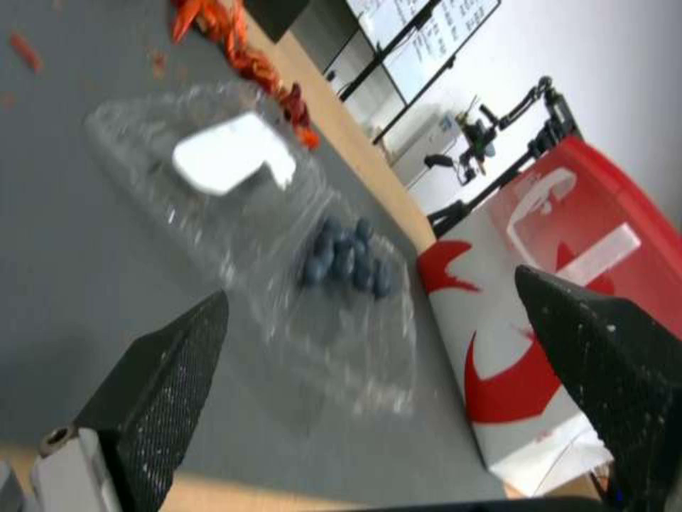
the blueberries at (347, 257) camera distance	12.1in
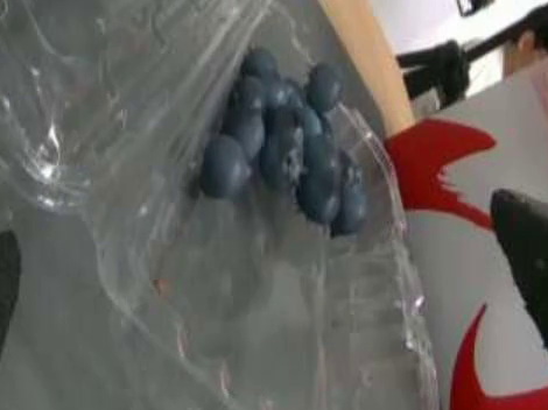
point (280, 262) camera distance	10.3in
